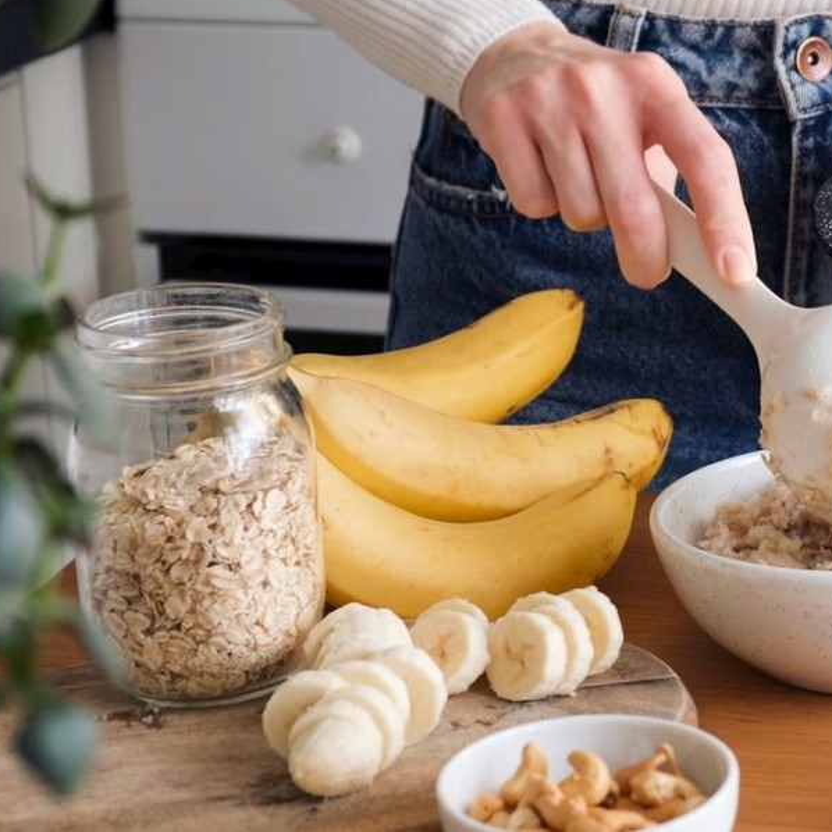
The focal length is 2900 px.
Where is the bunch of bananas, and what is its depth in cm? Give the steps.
Location: (470, 465)
Edges: (317, 486), (669, 437)
Size in the image = √((669 − 317)² + (486 − 437)²) = 355 px
True size ≈ 14.5 cm
Depth = focal length × true size ÷ size in the image = 2900 × 14.5 ÷ 355 = 118.5 cm
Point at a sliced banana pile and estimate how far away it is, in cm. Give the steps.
Location: (419, 676)
Edges: (266, 731), (618, 612)
Size in the image = √((618 − 266)² + (731 − 612)²) = 372 px
True size ≈ 13.6 cm
Depth = focal length × true size ÷ size in the image = 2900 × 13.6 ÷ 372 = 106.0 cm
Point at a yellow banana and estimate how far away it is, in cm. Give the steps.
Location: (475, 450)
Edges: (315, 437), (661, 459)
Size in the image = √((661 − 315)² + (459 − 437)²) = 347 px
True size ≈ 14.3 cm
Depth = focal length × true size ÷ size in the image = 2900 × 14.3 ÷ 347 = 119.5 cm
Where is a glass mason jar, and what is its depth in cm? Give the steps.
Location: (196, 493)
Edges: (181, 284), (212, 700)
Size in the image = √((212 − 181)² + (700 − 284)²) = 417 px
True size ≈ 15.5 cm
Depth = focal length × true size ÷ size in the image = 2900 × 15.5 ÷ 417 = 107.8 cm
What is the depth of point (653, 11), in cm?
133.5
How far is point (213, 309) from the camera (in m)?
1.116
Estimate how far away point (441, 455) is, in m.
1.185
